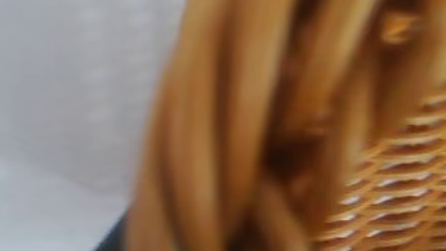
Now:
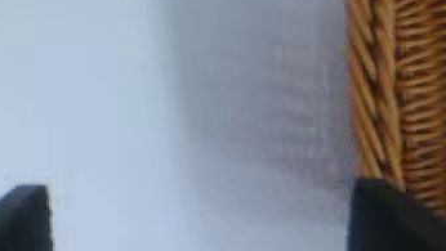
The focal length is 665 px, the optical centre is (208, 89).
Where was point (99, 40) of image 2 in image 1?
out of view
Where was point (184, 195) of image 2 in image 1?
out of view
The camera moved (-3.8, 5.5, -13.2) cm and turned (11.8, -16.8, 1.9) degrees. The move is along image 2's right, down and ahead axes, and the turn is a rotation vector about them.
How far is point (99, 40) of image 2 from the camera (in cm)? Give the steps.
In image 1: out of view, so can't triangulate
Depth by eye ≈ 25.6 cm
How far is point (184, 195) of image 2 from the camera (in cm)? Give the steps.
In image 1: out of view, so can't triangulate
Depth by eye ≈ 26.9 cm
